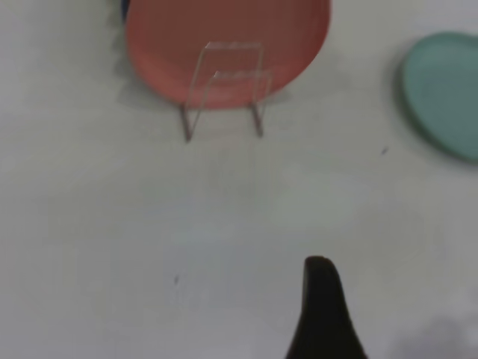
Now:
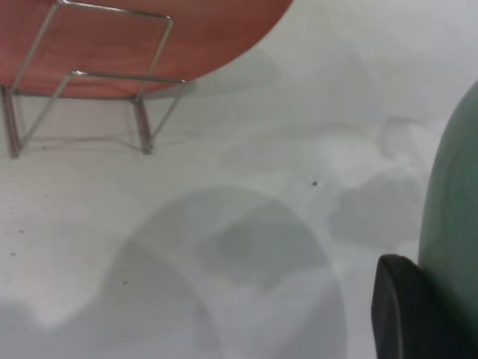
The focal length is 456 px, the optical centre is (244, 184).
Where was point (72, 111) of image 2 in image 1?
[216, 116]
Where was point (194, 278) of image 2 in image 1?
[295, 207]
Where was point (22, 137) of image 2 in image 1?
[190, 130]
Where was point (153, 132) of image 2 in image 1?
[263, 124]
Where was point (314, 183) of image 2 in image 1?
[384, 150]
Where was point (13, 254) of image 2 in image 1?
[189, 190]
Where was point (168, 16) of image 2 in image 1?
[262, 50]
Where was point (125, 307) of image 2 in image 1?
[252, 221]
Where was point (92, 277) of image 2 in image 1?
[232, 203]
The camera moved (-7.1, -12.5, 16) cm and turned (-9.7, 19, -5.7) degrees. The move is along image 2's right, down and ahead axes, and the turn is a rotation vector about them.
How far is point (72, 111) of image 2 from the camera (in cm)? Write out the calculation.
In image 1: (216, 116)
Lens distortion: small
Corrected for the turn = (216, 116) rotated by (9.7, -19, 5.7) degrees = (62, 14)
Shift in y = 14 - 111 = -97 px
Pixels from centre = 14 - 184 = -170 px
Depth = (focal length · move down - pixels from centre · move ahead) / shift = (456 · (-12.5) - (-170) · 16) / (-97) = (-5700 - (-2720)) / (-97) = -2980 / (-97) = 30.7 cm
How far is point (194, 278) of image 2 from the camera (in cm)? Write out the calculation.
In image 1: (295, 207)
Lens distortion: small
Corrected for the turn = (295, 207) rotated by (9.7, -19, 5.7) degrees = (143, 126)
Shift in y = 126 - 278 = -152 px
Pixels from centre = 126 - 184 = -58 px
Depth = (focal length · move down - pixels from centre · move ahead) / shift = (456 · (-12.5) - (-58) · 16) / (-152) = (-5700 - (-928)) / (-152) = -4772 / (-152) = 31.4 cm
